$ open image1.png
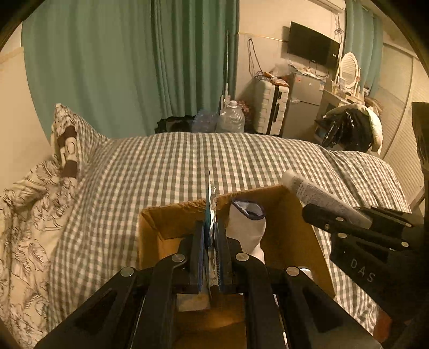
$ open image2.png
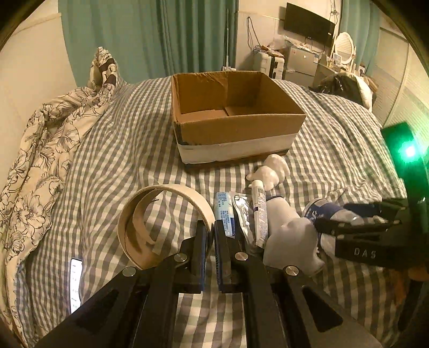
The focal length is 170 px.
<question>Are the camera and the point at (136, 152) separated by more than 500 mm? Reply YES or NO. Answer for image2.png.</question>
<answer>NO</answer>
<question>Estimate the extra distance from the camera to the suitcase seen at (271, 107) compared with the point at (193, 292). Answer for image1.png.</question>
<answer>1212 mm</answer>
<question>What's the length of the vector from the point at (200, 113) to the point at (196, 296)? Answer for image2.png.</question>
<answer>356 mm</answer>
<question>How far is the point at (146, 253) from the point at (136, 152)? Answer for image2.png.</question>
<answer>196 mm</answer>
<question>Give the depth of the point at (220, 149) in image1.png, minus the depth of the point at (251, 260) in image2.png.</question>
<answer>315 mm</answer>
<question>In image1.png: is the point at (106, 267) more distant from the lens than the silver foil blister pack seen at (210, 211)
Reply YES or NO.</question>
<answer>YES</answer>
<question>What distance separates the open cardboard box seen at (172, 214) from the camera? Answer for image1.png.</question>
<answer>191 mm</answer>
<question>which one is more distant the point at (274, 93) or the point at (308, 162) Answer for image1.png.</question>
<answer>The point at (274, 93)</answer>
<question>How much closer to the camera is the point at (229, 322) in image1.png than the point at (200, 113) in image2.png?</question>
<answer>198 mm</answer>
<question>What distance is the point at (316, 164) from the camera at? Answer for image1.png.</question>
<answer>364 mm</answer>
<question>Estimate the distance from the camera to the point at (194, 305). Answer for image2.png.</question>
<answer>116 mm</answer>
